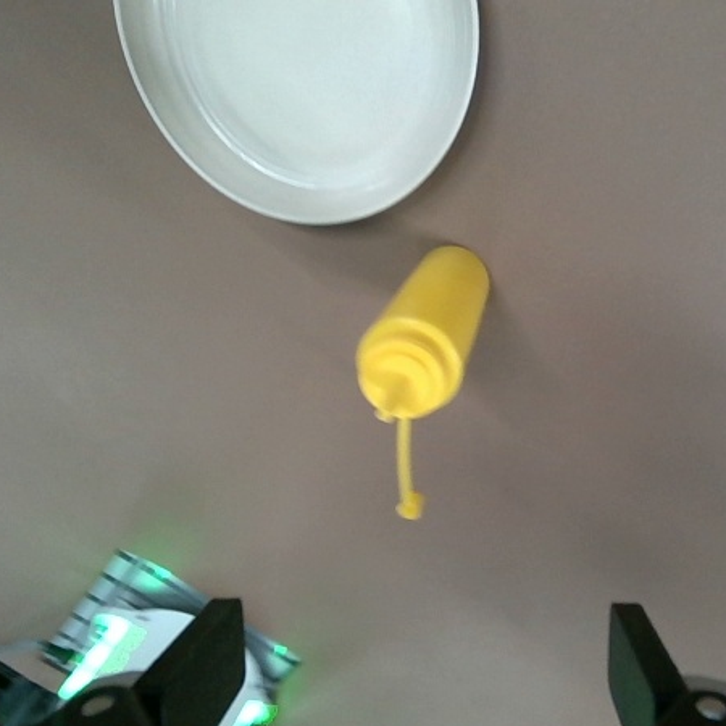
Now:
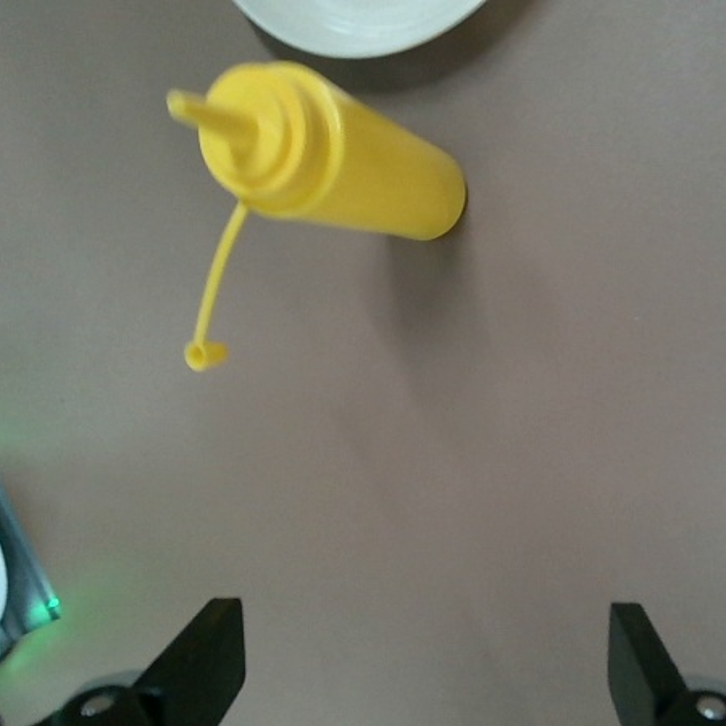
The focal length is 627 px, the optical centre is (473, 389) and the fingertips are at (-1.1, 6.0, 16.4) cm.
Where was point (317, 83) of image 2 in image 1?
[426, 326]
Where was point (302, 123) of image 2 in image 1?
[436, 364]
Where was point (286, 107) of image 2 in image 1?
[421, 360]
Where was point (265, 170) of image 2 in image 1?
[422, 401]
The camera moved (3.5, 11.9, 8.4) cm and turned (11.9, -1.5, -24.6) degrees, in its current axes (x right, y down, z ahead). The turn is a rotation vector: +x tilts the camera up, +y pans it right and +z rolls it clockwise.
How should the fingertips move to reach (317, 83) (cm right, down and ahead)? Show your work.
In image 1: (426, 326)
Lens distortion: small
Corrected for the turn = (426, 326) rotated by (-11.9, 1.5, 24.6) degrees = (445, 442)
Shift in y = 442 − 83 = 359 px
Pixels from centre = 442 − 389 = 53 px
Depth = (focal length × move down − pixels from centre × move ahead) ÷ shift = (627 × 11.9 − 53 × 8.4) ÷ 359 = (7461.3 − 445.2) ÷ 359 = 7016.1 ÷ 359 = 19.5 cm
Right of the camera = (x − centre x) × depth ÷ focal length = (317 − 473) × 19.5 ÷ 627 = -4.9 cm
Down from the camera = (y − centre y) × depth ÷ focal length = (83 − 389) × 19.5 ÷ 627 = -9.5 cm
Offset = (right, down, depth) − fingertips = (-4.9, -9.5, 19.5) − (-1.1, 6.0, 16.4) = (-3.8, -15.5, 3.1) cm
Would closing now pinch that exact spot? no
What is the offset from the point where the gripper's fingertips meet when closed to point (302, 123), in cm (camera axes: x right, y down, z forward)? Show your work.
In image 1: (436, 364)
Lens distortion: small
Corrected for the turn = (436, 364) rotated by (-11.9, 1.5, 24.6) degrees = (438, 481)
Shift in y = 481 − 123 = 358 px
Pixels from centre = 481 − 389 = 92 px
Depth = (focal length × move down − pixels from centre × move ahead) ÷ shift = (627 × 11.9 − 92 × 8.4) ÷ 358 = (7461.3 − 772.8) ÷ 358 = 6688.5 ÷ 358 = 18.7 cm
Right of the camera = (x − centre x) × depth ÷ focal length = (302 − 473) × 18.7 ÷ 627 = -5.1 cm
Down from the camera = (y − centre y) × depth ÷ focal length = (123 − 389) × 18.7 ÷ 627 = -7.9 cm
Offset = (right, down, depth) − fingertips = (-5.1, -7.9, 18.7) − (-1.1, 6.0, 16.4) = (-4.0, -13.9, 2.3) cm
Would closing now pinch that exact spot? no
